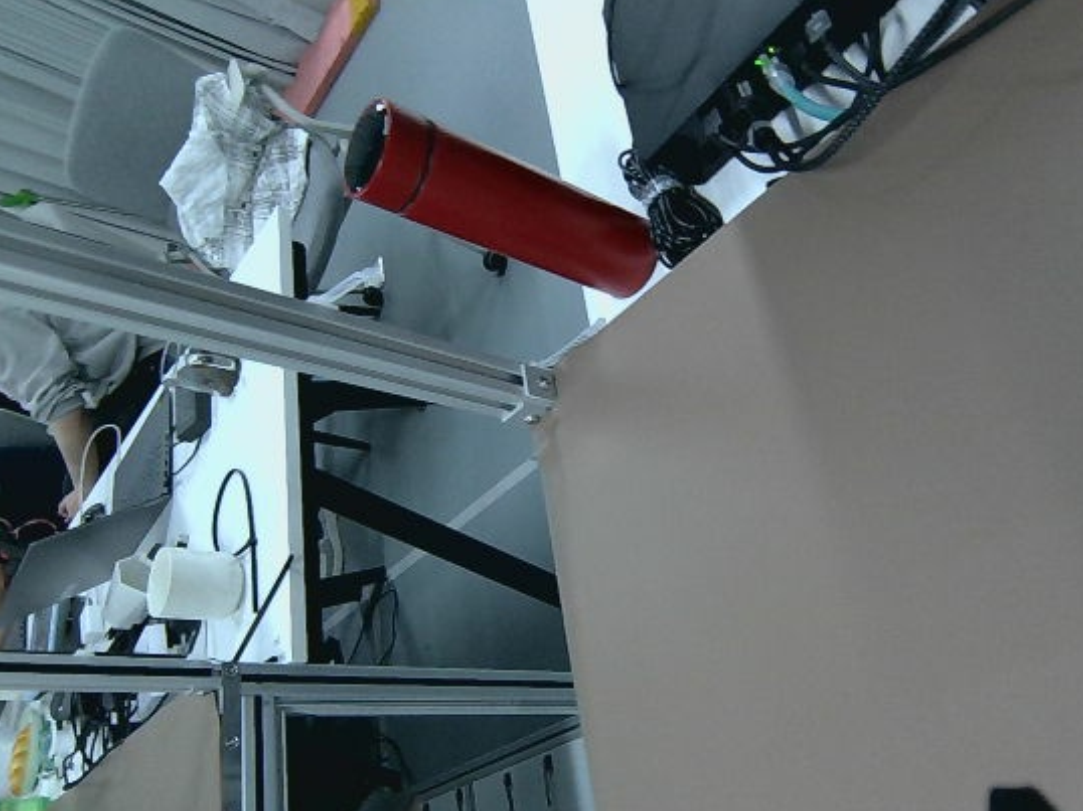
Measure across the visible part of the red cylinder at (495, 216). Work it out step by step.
Real size ≈ 6.2 cm
Edge pixels: (482, 247), (520, 163)
Size in pixels = √((520 - 482)² + (247 - 163)²) = 92 px
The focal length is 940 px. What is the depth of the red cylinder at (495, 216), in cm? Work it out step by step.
Distance = focal length × real size / size in pixels = 940 × 6.2 / 92 = 63.3 cm
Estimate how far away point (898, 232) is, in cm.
49.4
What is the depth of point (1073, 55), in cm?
43.8
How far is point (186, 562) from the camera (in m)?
1.243
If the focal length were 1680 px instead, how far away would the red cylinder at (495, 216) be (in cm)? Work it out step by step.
Distance = focal length × real size / size in pixels = 1680 × 6.2 / 92 = 113.2 cm
